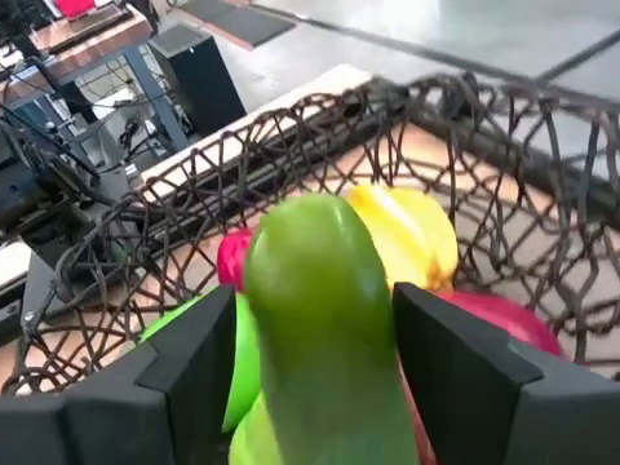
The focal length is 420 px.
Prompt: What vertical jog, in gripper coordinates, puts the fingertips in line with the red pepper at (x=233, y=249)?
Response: 5.1 cm down.

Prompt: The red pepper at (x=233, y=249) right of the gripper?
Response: No.

